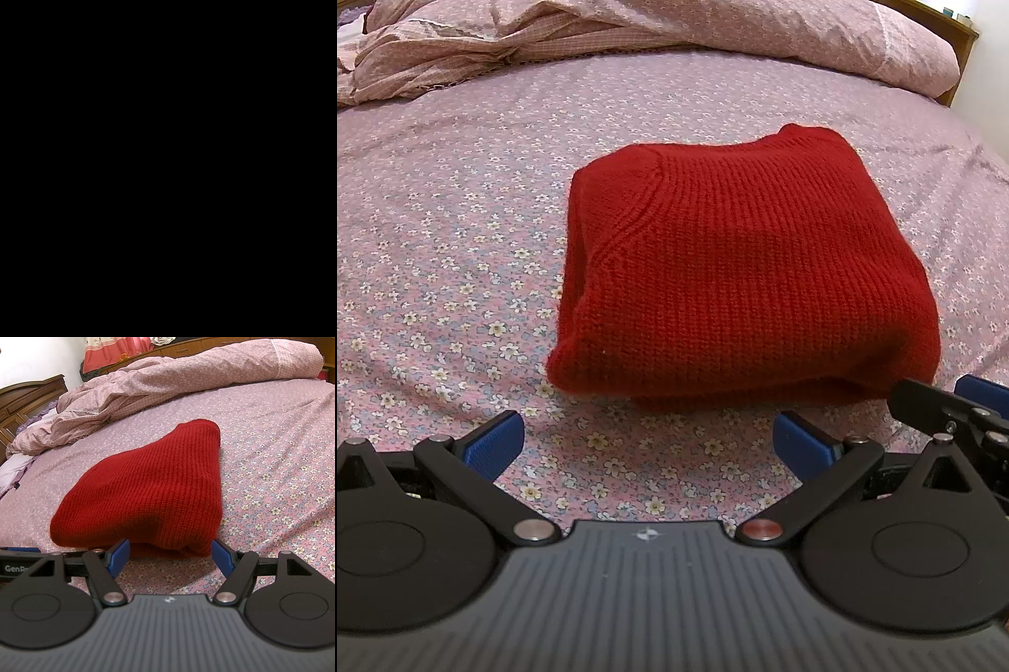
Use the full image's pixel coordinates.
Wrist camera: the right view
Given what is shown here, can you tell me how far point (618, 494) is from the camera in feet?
0.618

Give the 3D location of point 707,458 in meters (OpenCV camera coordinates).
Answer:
(0.019, 0.067, 0.203)

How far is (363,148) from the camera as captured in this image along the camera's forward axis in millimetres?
367

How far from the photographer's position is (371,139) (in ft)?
1.251

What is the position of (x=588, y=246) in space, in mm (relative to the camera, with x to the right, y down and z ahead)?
(-41, -43, 181)

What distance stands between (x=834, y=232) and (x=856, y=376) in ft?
0.257

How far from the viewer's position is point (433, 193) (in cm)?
30.3

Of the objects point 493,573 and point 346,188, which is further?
point 346,188

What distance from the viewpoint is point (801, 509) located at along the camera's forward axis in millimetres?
68

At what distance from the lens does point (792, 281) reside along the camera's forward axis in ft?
0.574

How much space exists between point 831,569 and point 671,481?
15.3 cm

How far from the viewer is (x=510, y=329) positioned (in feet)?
0.762

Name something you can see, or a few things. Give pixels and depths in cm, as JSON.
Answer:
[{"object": "bed", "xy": [391, 259], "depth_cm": 25.5}, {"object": "red knitted sweater", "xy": [743, 269], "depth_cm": 17.5}]

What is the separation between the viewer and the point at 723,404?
0.221m

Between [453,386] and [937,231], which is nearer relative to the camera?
[453,386]

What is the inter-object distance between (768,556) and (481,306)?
0.789 ft

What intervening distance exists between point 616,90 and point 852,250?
441 mm

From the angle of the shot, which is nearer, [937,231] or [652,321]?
[652,321]
